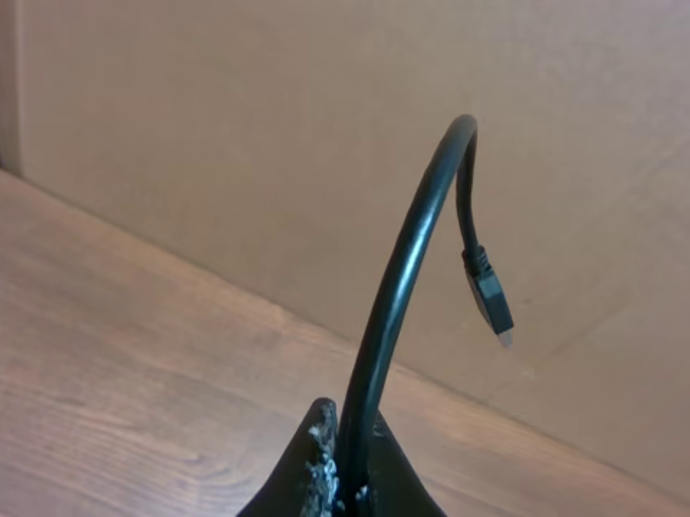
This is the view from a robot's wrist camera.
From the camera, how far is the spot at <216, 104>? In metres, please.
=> 0.540
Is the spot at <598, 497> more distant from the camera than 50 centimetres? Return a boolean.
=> True
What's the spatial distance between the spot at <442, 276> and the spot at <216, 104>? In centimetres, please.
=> 35.1
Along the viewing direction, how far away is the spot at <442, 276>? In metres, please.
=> 0.616
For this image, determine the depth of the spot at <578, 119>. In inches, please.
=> 17.2
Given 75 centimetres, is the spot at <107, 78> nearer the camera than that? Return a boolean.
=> True
